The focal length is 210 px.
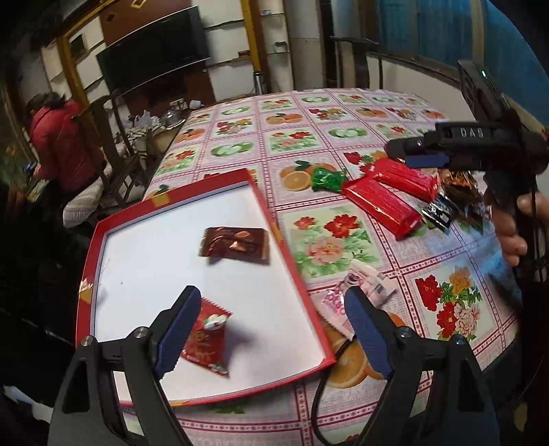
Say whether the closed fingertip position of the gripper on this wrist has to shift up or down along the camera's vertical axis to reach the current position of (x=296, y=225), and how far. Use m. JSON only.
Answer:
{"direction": "up", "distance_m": 0.040}

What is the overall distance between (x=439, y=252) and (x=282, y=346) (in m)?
0.207

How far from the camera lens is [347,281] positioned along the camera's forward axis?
0.176m

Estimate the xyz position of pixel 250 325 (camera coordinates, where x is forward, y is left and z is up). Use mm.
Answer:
(176, 20, -85)

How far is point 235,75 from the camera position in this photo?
1.846 meters

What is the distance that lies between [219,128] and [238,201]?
297mm

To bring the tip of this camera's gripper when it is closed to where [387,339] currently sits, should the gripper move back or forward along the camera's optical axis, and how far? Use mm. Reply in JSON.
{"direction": "back", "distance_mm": 66}

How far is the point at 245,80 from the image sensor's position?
1897mm

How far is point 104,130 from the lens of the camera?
81.6 centimetres

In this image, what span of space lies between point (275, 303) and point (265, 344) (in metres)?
0.040

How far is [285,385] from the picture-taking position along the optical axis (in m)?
0.142

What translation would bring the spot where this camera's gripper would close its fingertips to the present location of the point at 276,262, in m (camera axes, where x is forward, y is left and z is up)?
(0.084, -0.003, 0.001)

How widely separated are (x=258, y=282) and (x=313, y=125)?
37.1 cm

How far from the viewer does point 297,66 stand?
1.767 meters

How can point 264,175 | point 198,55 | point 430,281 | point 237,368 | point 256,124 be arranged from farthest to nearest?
1. point 198,55
2. point 256,124
3. point 264,175
4. point 430,281
5. point 237,368

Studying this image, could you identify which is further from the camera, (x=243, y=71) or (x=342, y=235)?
(x=243, y=71)

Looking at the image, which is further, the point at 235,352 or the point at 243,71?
the point at 243,71

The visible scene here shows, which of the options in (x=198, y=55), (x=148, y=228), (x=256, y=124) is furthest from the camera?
(x=198, y=55)

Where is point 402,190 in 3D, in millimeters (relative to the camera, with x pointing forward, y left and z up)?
(263, -190, 59)

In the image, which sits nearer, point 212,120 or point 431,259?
point 431,259

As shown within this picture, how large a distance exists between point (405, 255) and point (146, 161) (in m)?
2.069

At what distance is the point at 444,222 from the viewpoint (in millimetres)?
205

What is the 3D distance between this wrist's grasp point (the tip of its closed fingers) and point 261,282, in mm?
74

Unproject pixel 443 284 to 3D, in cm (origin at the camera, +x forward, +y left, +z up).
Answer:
(16.9, -18.7, -5.9)

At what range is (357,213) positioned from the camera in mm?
248

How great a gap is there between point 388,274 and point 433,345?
144 millimetres

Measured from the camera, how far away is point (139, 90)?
166.6 cm
